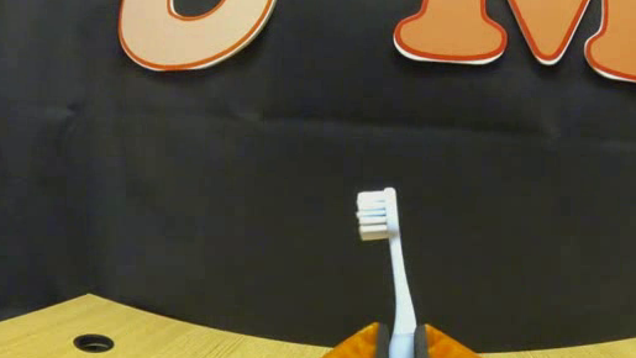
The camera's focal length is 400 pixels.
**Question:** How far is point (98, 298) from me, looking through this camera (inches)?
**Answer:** The range from the camera to point (98, 298) is 22.7 in.

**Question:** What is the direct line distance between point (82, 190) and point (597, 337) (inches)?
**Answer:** Straight-line distance, point (82, 190) to point (597, 337): 31.2 in.

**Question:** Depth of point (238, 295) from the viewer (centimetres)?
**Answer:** Point (238, 295) appears at a camera distance of 50.9 cm.

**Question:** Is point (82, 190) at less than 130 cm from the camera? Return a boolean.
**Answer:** true

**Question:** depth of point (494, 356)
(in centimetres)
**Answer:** Point (494, 356) sits 44.7 cm from the camera.

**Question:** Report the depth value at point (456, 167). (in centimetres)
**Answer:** From the lens, point (456, 167) is about 42.2 cm away.

